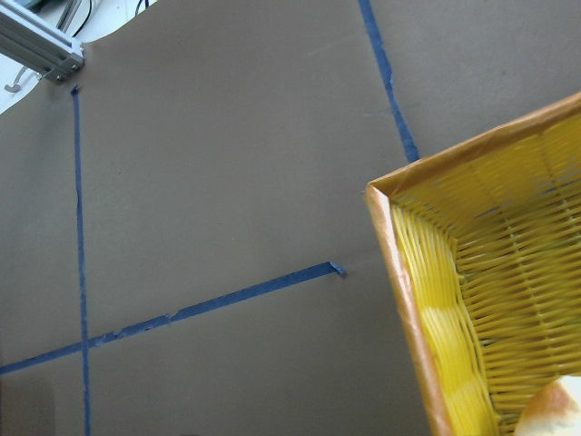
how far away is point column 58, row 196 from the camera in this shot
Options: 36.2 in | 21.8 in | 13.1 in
21.8 in
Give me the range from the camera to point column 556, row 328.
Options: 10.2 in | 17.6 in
10.2 in
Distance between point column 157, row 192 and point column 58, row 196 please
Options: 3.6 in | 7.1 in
7.1 in
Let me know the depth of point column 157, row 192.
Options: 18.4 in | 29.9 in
18.4 in
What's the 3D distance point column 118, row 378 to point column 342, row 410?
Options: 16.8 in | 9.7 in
9.7 in
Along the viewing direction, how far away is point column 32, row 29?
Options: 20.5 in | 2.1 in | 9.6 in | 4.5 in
20.5 in
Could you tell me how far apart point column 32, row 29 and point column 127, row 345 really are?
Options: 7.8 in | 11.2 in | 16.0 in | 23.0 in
16.0 in
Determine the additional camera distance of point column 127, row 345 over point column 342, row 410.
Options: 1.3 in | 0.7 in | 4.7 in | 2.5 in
4.7 in
